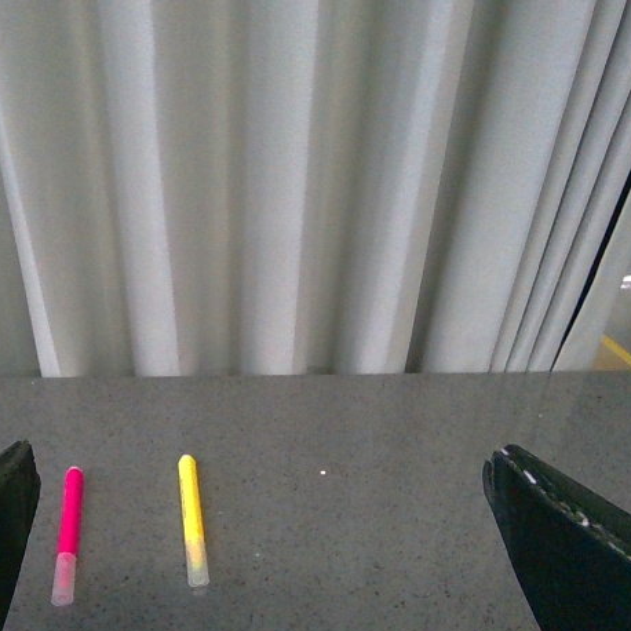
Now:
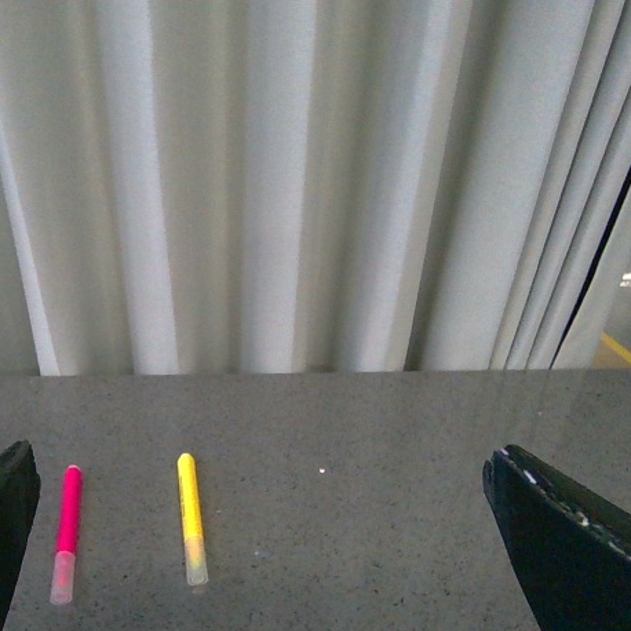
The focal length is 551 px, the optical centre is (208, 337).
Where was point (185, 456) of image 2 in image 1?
[186, 458]
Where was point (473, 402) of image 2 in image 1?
[473, 404]
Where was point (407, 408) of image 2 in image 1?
[407, 410]
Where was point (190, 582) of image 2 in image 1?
[191, 583]
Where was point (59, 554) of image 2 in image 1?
[61, 555]
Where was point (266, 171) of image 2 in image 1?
[267, 173]
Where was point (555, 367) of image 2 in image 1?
[556, 369]
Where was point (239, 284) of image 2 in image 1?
[240, 286]
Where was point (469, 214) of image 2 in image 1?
[470, 216]
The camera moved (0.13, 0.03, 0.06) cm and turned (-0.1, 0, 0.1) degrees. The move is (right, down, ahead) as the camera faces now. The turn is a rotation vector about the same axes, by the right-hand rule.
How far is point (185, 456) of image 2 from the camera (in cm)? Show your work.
Match in image 1: (186, 458)
Lens distortion: small
Corrected for the turn = (186, 458) rotated by (0.1, 0, -0.1) degrees = (186, 457)
Parallax in x = 186 - 185 = 1 px, too small to triangulate
Depth by eye ~ 51.6 cm
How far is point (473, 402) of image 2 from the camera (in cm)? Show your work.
Match in image 1: (473, 404)
Lens distortion: small
Corrected for the turn = (473, 404) rotated by (0.1, 0, -0.1) degrees = (473, 403)
Parallax in y = 403 - 402 = 1 px, too small to triangulate
Depth by eye ~ 60.5 cm
